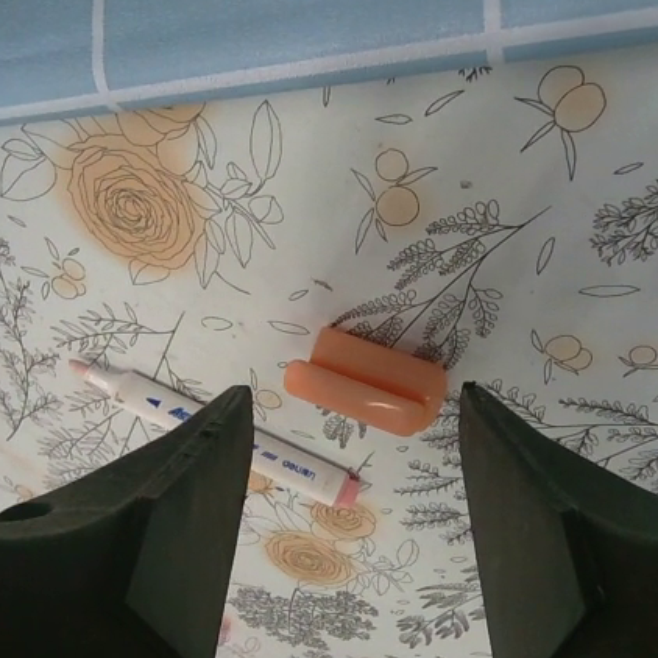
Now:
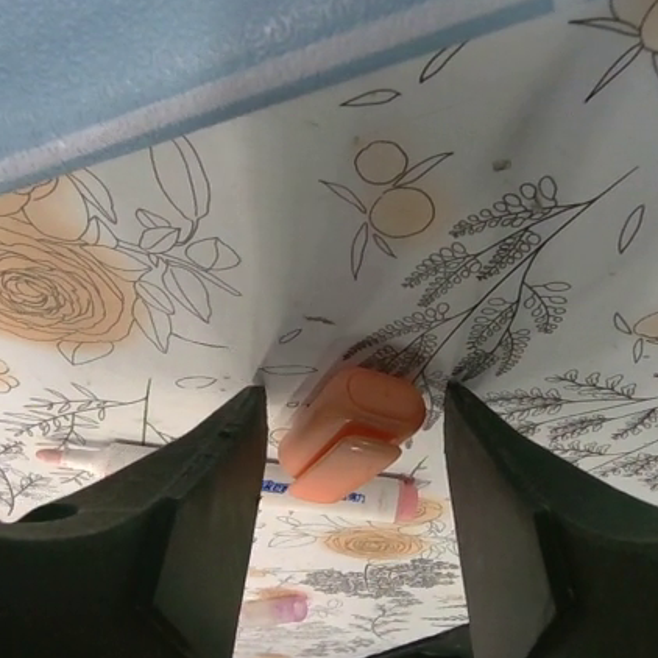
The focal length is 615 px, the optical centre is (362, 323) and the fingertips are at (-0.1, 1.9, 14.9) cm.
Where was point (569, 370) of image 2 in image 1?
[496, 379]
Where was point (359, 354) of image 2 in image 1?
[343, 325]
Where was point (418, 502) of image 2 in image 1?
[355, 510]
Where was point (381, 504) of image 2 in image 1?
[322, 504]
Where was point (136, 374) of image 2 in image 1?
[175, 305]
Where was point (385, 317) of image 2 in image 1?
[369, 293]
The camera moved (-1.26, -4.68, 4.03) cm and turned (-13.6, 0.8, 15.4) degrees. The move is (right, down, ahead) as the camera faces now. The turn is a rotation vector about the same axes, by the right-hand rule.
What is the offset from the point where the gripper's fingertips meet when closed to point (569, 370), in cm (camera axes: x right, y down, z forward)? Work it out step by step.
Match in image 1: (496, 379)
Lens distortion: small
Corrected for the turn = (496, 379) rotated by (13.6, -0.8, -15.4) degrees = (479, 197)
Parallax in y = 197 - 370 = -173 px
Pixels from centre = 197 - 323 = -126 px
Depth = (focal length × move down - pixels from centre × move ahead) / parallax = (615 × (-4.68) - (-126) × 4.03) / (-173) = (-2878.2 - (-507.78)) / (-173) = -2370.42 / (-173) = 13.7 cm
Right of the camera = (x - centre x) × depth / focal length = (569 - 362) × 13.7 / 615 = 4.6 cm
Down from the camera = (y - centre y) × depth / focal length = (370 - 323) × 13.7 / 615 = 1.0 cm
From the fingertips = (right, down, depth) - fingertips = (4.6, 1.0, 13.7) - (-0.1, 1.9, 14.9) = (4.7, -0.9, -1.2) cm
If I closed now, would that point be between the fingertips? maybe
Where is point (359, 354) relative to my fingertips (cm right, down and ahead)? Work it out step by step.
Match in image 1: (343, 325)
Lens distortion: small
Corrected for the turn = (343, 325) rotated by (13.6, -0.8, -15.4) degrees = (315, 184)
Parallax in y = 184 - 354 = -170 px
Pixels from centre = 184 - 323 = -139 px
Depth = (focal length × move down - pixels from centre × move ahead) / parallax = (615 × (-4.68) - (-139) × 4.03) / (-170) = (-2878.2 - (-560.17)) / (-170) = -2318.03 / (-170) = 13.6 cm
Right of the camera = (x - centre x) × depth / focal length = (359 - 362) × 13.6 / 615 = -0.1 cm
Down from the camera = (y - centre y) × depth / focal length = (354 - 323) × 13.6 / 615 = 0.7 cm
From the fingertips = (right, down, depth) - fingertips = (-0.1, 0.7, 13.6) - (-0.1, 1.9, 14.9) = (0.0, -1.2, -1.3) cm
If I closed now, would that point be between the fingertips? maybe
